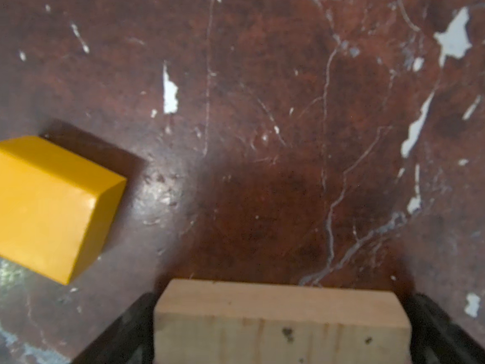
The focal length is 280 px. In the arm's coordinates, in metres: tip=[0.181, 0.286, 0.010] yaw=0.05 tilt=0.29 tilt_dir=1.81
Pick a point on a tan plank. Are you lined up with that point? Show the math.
Tan plank: pixel (280, 331)
Going straight down, the gripper lands at: (276, 307)
Gap right in the picture ≈ 0.002 m
Gap up in the picture ≈ 0.002 m
Picture right, in the arm's axes = (cos(yaw), sin(yaw)) = (cos(0.05), sin(0.05)) = (0.999, 0.050)
Picture up, in the arm's axes = (-sin(yaw), cos(yaw)) = (-0.050, 0.999)
Move = gap right · picture right + gap up · picture up = 0.002 · (0.999, 0.050) + 0.002 · (-0.050, 0.999) = (0.002, 0.002) m
Goal = tip + move = (0.181, 0.286) + (0.002, 0.002) = (0.183, 0.288) m
Length of the move = √(0.002² + 0.002²) = 0.003 m
Lined up (within 0.02 m)? 0.003 < 0.02, so yes
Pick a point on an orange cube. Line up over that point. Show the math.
Orange cube: pixel (42, 208)
Going straight down, the gripper lands at: (276, 307)
Gap right in the picture ≈ -0.061 m
Gap up in the picture ≈ 0.037 m
Picture right, in the arm's axes = (cos(yaw), sin(yaw)) = (cos(0.05), sin(0.05)) = (0.999, 0.050)
Picture up, in the arm's axes = (-sin(yaw), cos(yaw)) = (-0.050, 0.999)
Move = gap right · picture right + gap up · picture up = -0.061 · (0.999, 0.050) + 0.037 · (-0.050, 0.999) = (-0.063, 0.034) m
Goal = tip + move = (0.181, 0.286) + (-0.063, 0.034) = (0.118, 0.320) m
Length of the move = √((-0.063)² + 0.034²) = 0.072 m
Lined up before the move (within 0.02 m)? 0.072 ≥ 0.02, so no
